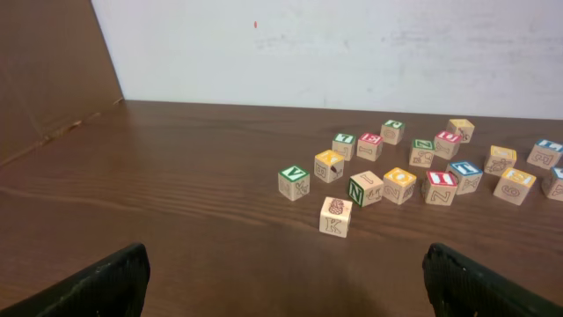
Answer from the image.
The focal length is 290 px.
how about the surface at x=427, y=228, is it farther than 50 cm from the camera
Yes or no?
no
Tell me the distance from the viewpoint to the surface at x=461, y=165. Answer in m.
0.370 m
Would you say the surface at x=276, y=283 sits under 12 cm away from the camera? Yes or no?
no
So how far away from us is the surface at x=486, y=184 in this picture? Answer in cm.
38.2 cm
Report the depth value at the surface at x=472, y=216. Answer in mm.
334 mm
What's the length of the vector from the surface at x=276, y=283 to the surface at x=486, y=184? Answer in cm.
31.3 cm
